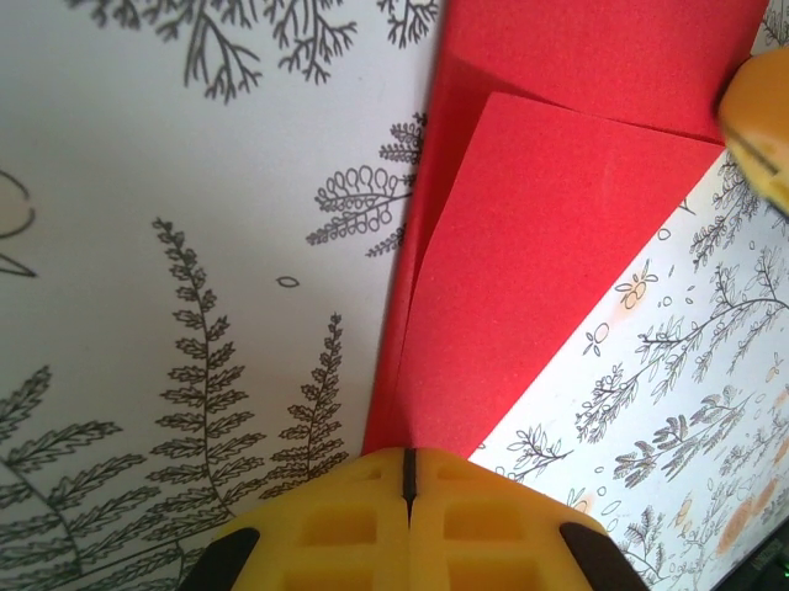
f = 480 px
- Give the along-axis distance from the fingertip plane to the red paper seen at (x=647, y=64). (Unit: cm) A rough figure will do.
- around 4 centimeters
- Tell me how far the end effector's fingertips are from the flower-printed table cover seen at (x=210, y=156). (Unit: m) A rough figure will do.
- around 0.07 meters
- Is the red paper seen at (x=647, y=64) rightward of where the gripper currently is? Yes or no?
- yes
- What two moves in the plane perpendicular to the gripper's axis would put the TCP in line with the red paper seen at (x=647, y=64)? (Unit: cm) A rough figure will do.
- 5 centimeters right; 7 centimeters up
